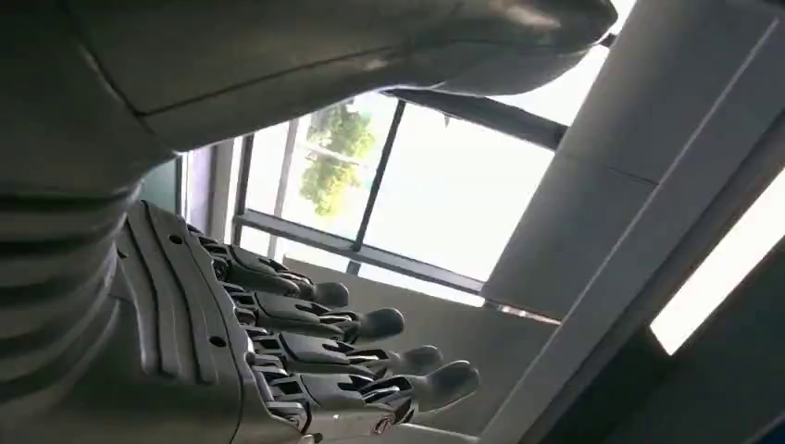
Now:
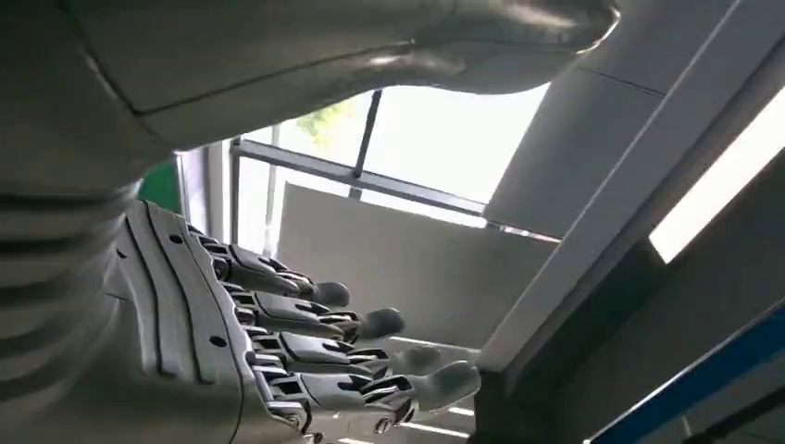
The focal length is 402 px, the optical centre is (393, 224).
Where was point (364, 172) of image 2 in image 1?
[363, 246]
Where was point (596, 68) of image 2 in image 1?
[590, 158]
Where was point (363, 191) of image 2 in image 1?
[361, 265]
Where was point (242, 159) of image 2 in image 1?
[244, 228]
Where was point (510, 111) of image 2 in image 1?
[508, 193]
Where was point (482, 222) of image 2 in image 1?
[480, 301]
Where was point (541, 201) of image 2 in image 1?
[539, 281]
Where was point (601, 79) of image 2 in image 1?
[595, 167]
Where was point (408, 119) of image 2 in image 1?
[409, 197]
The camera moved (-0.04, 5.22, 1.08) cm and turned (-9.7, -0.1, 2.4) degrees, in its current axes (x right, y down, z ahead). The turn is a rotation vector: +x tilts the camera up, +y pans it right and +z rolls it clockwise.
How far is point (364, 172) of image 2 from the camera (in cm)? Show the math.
In image 1: (363, 246)
Lens distortion: small
Corrected for the turn = (363, 246) rotated by (9.7, 0.1, -2.4) degrees = (363, 179)
Shift in y = 179 - 172 = 7 px, too small to triangulate
Depth ≈ 315.6 cm
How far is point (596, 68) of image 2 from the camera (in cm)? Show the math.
In image 1: (590, 158)
Lens distortion: small
Corrected for the turn = (590, 158) rotated by (9.7, 0.1, -2.4) degrees = (595, 77)
Shift in y = 77 - 68 = 9 px, too small to triangulate
Depth ≈ 244.9 cm
